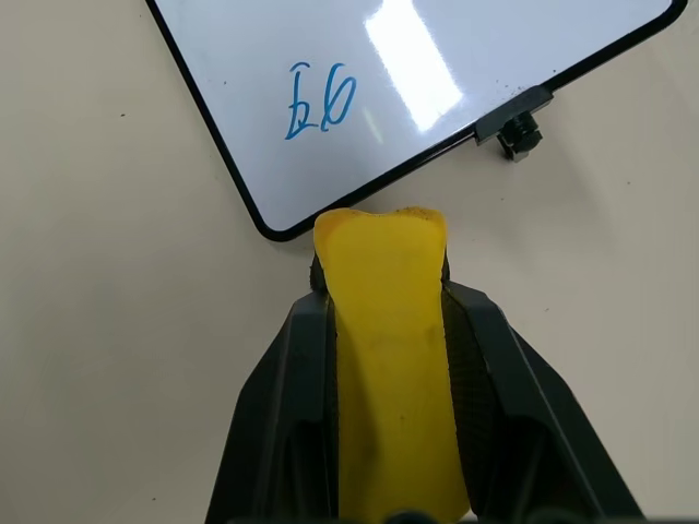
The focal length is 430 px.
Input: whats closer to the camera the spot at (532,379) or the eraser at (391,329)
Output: spot at (532,379)
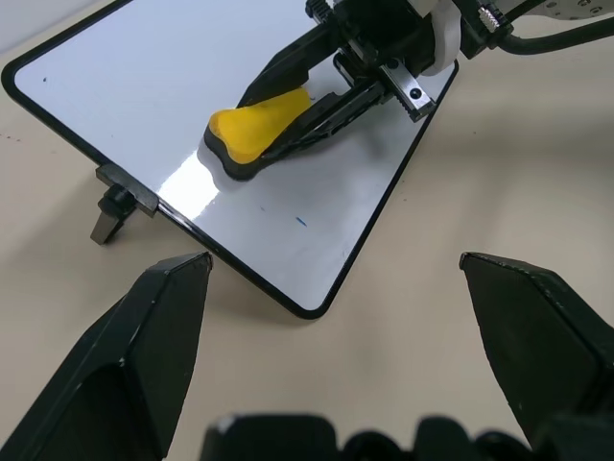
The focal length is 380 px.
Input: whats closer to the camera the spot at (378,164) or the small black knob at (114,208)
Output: small black knob at (114,208)
